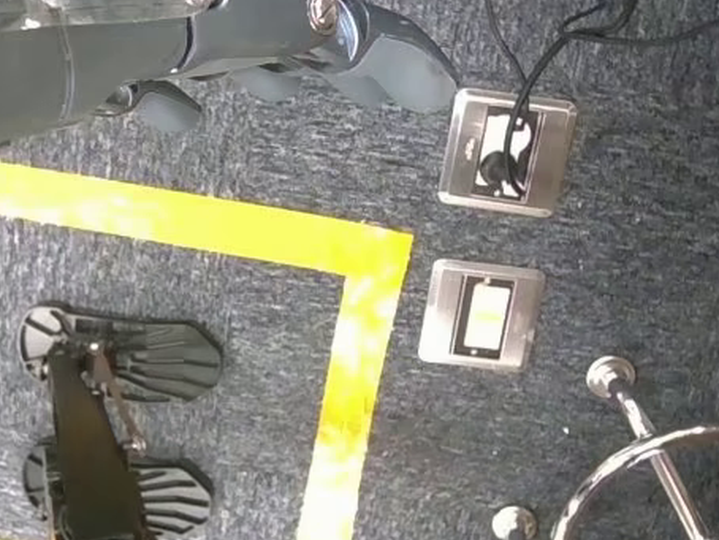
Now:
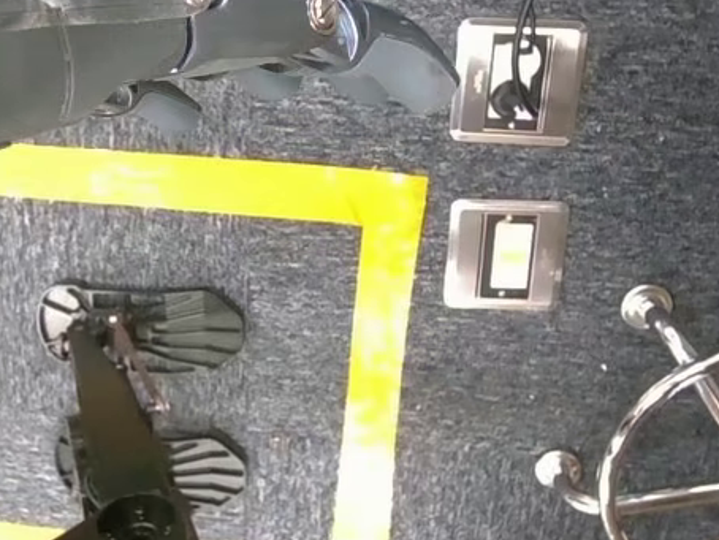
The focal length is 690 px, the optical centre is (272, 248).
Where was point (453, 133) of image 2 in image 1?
[441, 195]
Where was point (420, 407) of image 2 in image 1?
[386, 454]
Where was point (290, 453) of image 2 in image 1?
[256, 488]
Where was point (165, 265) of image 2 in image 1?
[150, 295]
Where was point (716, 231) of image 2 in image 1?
[682, 311]
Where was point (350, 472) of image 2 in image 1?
[313, 511]
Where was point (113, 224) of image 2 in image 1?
[102, 251]
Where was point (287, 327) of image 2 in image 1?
[264, 365]
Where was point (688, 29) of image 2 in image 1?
[670, 119]
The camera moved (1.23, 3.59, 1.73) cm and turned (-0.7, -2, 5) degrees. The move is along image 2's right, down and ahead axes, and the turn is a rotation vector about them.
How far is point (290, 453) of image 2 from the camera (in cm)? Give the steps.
Match in image 1: (256, 488)
Lens distortion: small
With the camera's turn undone = (256, 488) rotated by (0.7, 2, -5) degrees = (301, 478)
Parallax in y = 478 − 453 = 25 px
Pixels from centre = 478 − 248 = 230 px
Depth = (focal length × move down − pixels from centre × move ahead) / parallax = (690 × 3.59 − 230 × 1.73) / 25 = (2477.1 − 397.9) / 25 = 2079.2 / 25 = 83.2 cm
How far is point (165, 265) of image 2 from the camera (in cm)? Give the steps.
Match in image 1: (150, 295)
Lens distortion: small
With the camera's turn undone = (150, 295) rotated by (0.7, 2, -5) degrees = (179, 296)
Parallax in y = 296 − 265 = 31 px
Pixels from centre = 296 − 248 = 48 px
Depth = (focal length × move down − pixels from centre × move ahead) / parallax = (690 × 3.59 − 48 × 1.73) / 31 = (2477.1 − 83.04) / 31 = 2394.06 / 31 = 77.2 cm
